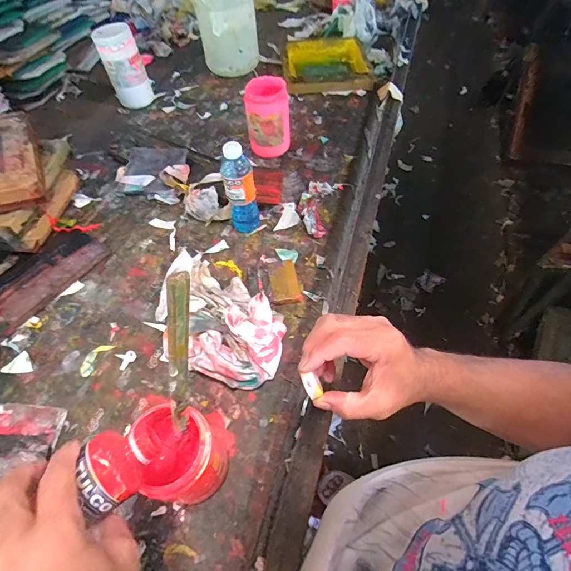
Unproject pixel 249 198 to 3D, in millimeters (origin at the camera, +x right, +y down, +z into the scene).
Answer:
(-67, -162, 669)

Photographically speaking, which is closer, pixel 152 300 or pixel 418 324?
pixel 152 300

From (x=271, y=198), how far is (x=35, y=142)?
1.745 feet

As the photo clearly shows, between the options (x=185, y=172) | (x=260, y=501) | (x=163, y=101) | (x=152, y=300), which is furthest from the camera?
(x=163, y=101)

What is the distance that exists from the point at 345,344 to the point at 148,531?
0.373m

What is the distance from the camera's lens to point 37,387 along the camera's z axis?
57.2 cm

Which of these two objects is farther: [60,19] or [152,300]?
[60,19]

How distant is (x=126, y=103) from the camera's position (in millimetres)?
1028

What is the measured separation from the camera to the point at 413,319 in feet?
5.952

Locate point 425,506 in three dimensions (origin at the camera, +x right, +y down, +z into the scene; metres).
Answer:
(0.130, 0.204, 0.332)

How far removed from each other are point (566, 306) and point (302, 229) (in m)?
1.253

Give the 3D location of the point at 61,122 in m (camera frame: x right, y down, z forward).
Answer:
(-0.662, -0.483, 1.058)

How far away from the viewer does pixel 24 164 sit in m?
0.691

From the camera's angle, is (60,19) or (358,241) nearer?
(358,241)

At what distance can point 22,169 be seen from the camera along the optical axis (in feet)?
2.235

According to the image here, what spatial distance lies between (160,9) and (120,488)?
160.9 centimetres

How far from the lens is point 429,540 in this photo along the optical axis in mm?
299

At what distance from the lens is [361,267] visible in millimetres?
685

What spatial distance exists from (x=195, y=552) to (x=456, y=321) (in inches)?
63.67

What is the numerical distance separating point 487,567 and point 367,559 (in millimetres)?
107

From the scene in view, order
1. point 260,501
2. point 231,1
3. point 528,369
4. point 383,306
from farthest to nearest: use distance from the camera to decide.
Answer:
point 383,306, point 231,1, point 260,501, point 528,369

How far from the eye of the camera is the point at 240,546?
45.4 cm

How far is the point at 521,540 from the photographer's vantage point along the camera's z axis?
24.7 cm
